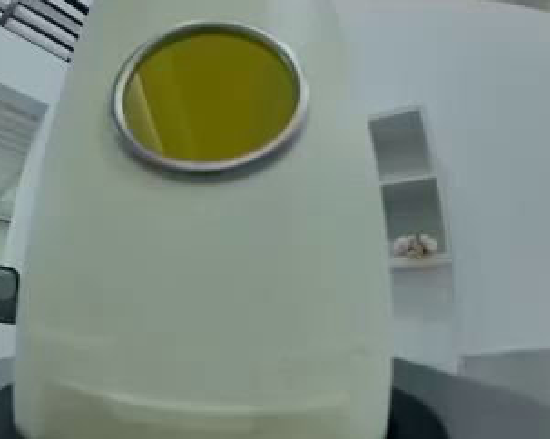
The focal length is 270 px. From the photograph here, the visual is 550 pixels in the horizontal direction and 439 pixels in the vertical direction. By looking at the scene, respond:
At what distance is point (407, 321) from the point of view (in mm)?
1164

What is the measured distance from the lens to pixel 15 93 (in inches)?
49.14

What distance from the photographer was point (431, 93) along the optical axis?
4.212 feet

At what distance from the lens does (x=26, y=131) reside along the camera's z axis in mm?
1759

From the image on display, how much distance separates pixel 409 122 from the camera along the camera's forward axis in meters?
1.170

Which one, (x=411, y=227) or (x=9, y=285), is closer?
(x=9, y=285)

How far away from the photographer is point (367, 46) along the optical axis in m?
1.481

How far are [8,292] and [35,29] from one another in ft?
9.375

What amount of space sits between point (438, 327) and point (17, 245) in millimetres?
2311

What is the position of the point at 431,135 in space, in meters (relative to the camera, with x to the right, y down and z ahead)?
(0.634, -0.322, 1.063)

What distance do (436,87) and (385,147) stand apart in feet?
1.395

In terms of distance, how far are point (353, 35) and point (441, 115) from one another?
2.707ft

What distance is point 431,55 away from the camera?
1.314 meters

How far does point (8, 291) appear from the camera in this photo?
0.457 ft

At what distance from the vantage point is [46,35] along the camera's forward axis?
161.2cm

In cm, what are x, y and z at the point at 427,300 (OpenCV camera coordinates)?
(65.9, 33.7, 115.0)

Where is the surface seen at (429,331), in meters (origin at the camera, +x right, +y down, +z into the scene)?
(0.668, 0.461, 1.119)

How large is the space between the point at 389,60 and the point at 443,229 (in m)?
0.973

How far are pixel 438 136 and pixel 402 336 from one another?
83.3 centimetres
